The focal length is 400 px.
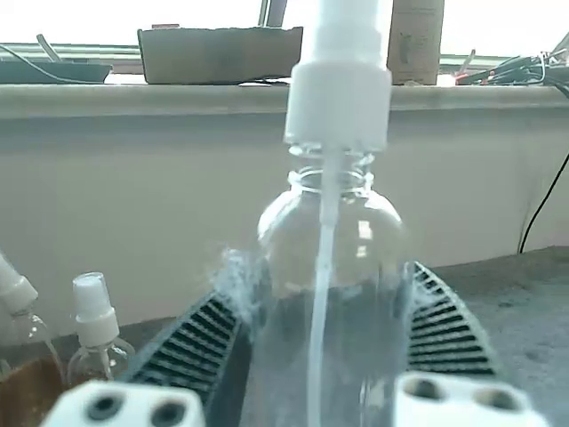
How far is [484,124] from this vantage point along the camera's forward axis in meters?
0.577

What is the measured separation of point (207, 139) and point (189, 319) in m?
0.374

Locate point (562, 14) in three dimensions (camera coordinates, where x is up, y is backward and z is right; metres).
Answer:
(0.436, -0.872, 0.611)

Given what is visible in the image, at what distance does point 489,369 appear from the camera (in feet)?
0.254

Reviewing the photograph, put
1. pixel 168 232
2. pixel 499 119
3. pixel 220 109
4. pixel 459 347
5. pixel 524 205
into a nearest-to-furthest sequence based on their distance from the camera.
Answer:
pixel 459 347, pixel 220 109, pixel 168 232, pixel 499 119, pixel 524 205

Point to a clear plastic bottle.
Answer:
(356, 241)

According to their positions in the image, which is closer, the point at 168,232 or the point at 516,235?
the point at 168,232

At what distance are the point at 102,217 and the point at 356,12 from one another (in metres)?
0.408

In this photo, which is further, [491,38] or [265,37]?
[491,38]

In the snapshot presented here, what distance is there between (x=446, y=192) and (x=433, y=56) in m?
0.190

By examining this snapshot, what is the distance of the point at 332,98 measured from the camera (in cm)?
8.7

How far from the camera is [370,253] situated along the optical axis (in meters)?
0.093

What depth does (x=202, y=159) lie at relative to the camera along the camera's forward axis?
456 millimetres

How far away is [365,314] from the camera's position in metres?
0.095

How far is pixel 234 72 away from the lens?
16.02 inches

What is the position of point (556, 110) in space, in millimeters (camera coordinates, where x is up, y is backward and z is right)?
(158, -620, 421)

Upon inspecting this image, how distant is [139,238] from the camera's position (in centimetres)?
45.0

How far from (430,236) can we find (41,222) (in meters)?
0.496
